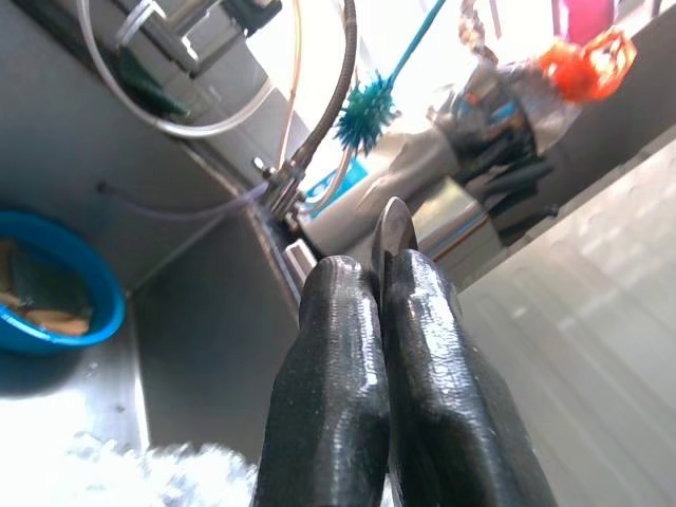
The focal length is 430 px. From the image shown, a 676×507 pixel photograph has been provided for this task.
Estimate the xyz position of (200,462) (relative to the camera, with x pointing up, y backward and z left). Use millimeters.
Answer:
(-69, -137, 46)

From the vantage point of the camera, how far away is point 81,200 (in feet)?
1.570

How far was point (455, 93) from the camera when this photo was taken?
1.832 feet

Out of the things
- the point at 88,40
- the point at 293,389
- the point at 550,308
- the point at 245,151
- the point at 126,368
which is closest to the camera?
the point at 293,389

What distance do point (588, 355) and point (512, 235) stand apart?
245 millimetres

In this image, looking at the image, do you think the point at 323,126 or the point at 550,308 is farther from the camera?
the point at 550,308

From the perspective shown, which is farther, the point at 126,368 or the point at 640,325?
the point at 640,325

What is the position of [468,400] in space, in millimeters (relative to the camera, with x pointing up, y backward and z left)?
(-20, -56, -17)

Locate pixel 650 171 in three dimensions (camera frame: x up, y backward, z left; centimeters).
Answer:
(13.5, -71.5, -53.0)

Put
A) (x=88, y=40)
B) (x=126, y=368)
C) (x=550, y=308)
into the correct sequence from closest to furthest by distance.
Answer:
(x=88, y=40)
(x=126, y=368)
(x=550, y=308)

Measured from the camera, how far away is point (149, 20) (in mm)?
404

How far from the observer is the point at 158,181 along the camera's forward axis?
0.502 meters

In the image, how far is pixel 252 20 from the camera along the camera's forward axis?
490 mm

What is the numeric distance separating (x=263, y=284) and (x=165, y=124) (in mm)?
205

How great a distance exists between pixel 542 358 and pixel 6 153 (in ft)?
2.462

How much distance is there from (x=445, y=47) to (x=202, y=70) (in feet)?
1.067

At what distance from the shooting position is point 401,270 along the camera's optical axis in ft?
0.280

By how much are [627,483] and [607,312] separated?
23.8 cm

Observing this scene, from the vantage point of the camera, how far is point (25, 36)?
0.365 meters

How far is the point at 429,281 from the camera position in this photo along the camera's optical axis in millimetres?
80

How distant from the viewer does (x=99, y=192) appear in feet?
1.581

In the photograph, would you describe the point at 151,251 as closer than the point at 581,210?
Yes

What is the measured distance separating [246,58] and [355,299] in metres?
0.501
